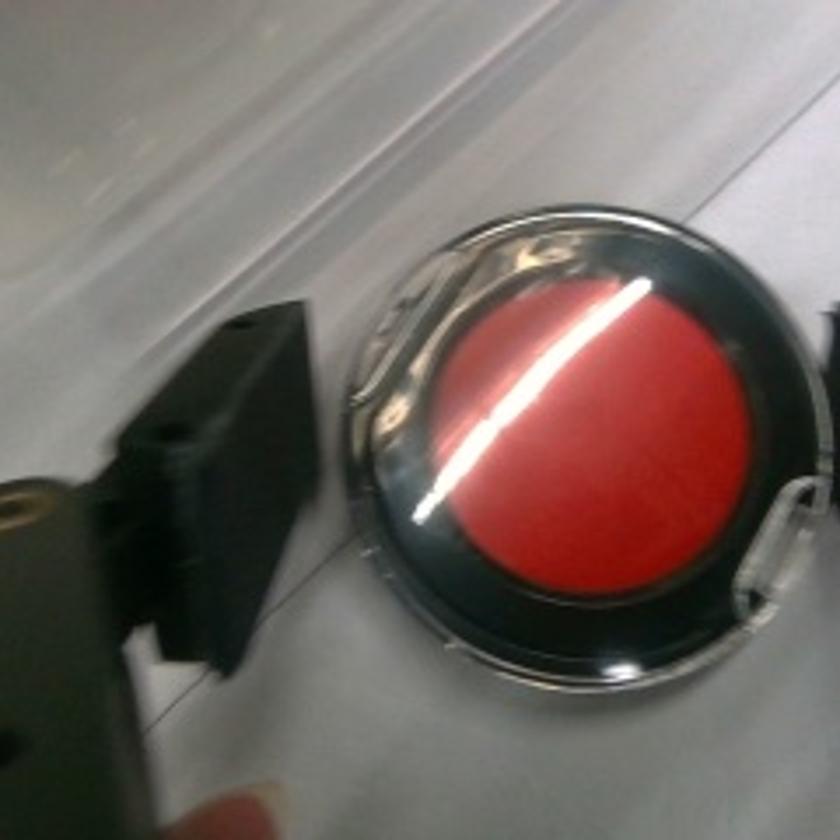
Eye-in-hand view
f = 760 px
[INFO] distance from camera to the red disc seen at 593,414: 10 centimeters.
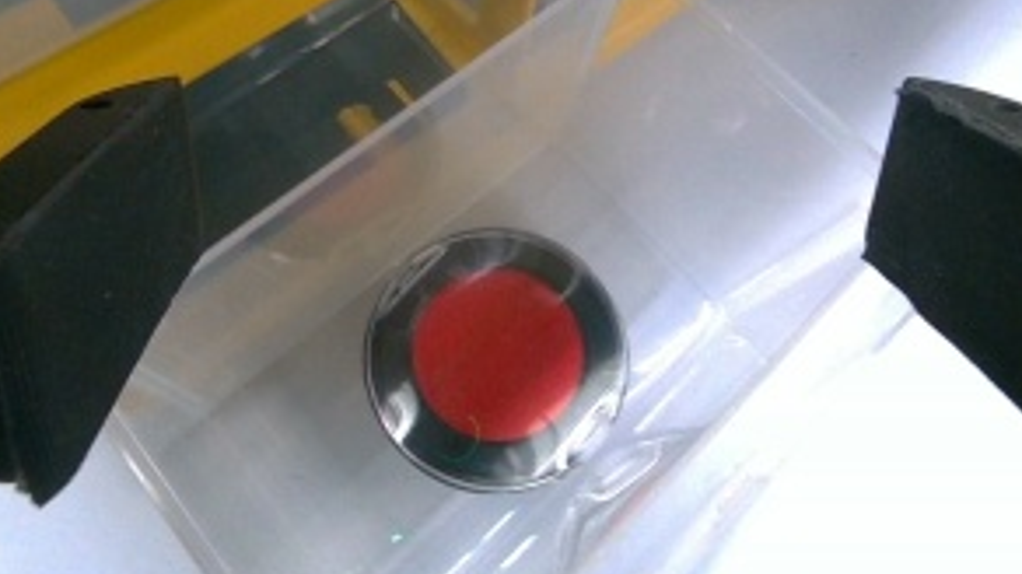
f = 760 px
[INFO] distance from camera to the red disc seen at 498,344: 18 centimeters.
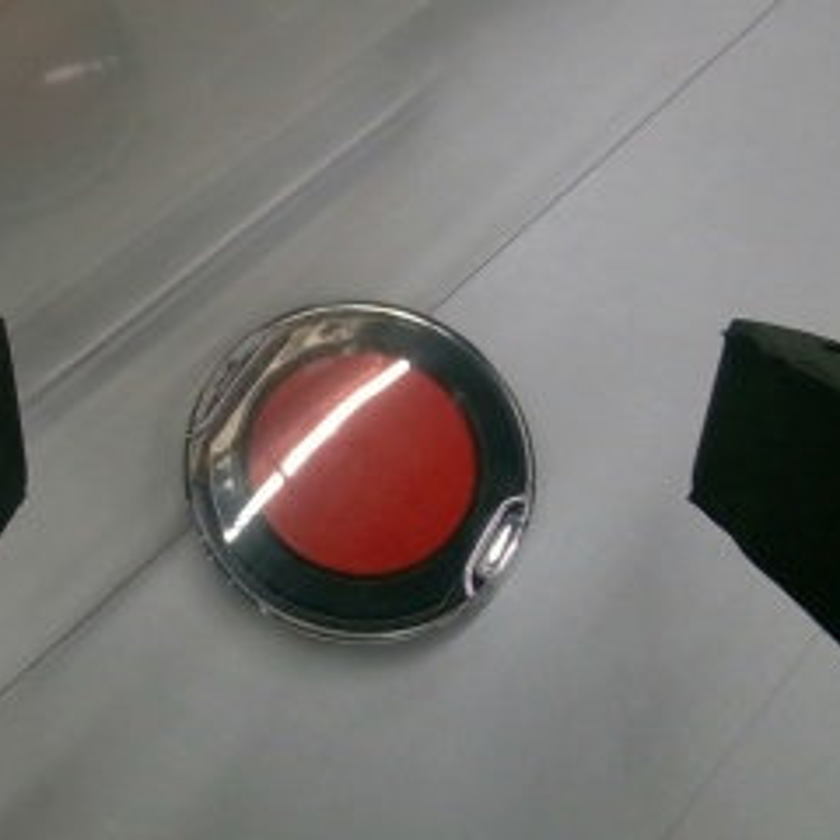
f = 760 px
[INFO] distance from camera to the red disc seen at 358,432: 13 centimeters.
